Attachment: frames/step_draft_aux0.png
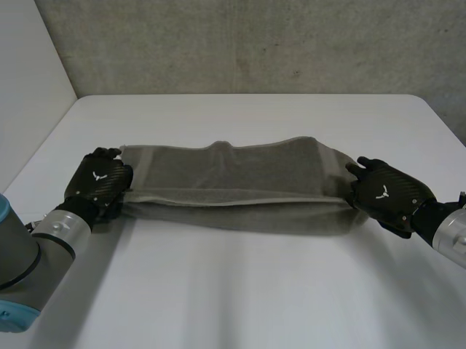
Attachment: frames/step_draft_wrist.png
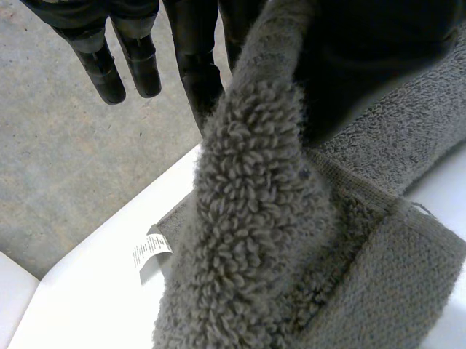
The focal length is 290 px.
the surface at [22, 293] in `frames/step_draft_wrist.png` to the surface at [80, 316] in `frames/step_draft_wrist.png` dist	27.1 cm
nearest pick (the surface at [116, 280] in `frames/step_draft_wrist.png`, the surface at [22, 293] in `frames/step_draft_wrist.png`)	The surface at [116, 280] in `frames/step_draft_wrist.png`
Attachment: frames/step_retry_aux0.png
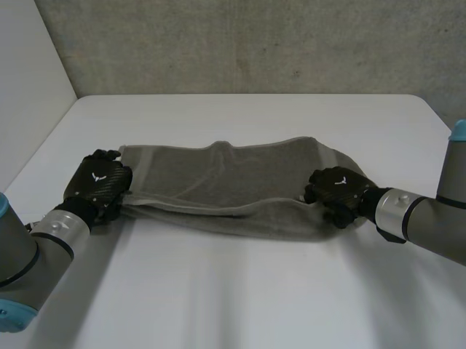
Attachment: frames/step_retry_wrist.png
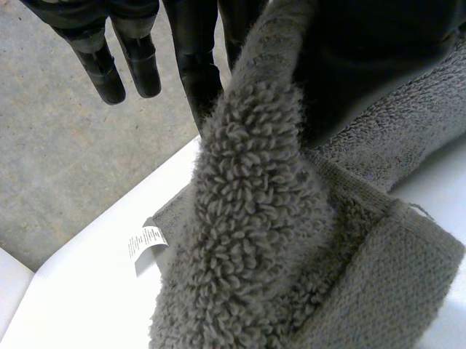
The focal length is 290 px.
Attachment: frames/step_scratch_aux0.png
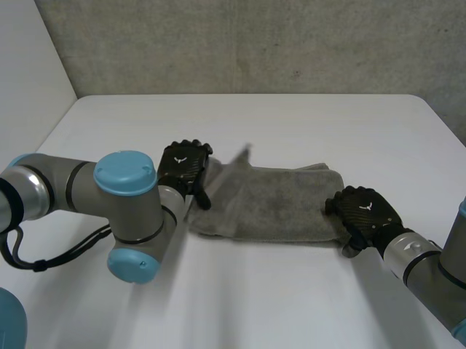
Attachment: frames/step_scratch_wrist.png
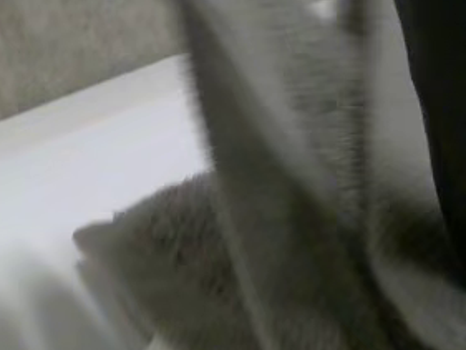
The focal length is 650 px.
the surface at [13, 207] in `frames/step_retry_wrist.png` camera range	56.5 cm
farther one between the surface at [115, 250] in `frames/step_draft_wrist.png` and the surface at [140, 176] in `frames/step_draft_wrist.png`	The surface at [140, 176] in `frames/step_draft_wrist.png`
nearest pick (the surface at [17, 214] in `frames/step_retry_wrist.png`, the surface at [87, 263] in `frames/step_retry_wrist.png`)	The surface at [87, 263] in `frames/step_retry_wrist.png`
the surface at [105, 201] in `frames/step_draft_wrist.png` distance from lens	62.7 cm
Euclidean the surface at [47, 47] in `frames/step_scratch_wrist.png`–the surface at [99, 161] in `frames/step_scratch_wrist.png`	27.2 cm
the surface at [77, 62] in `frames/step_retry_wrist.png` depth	56.7 cm
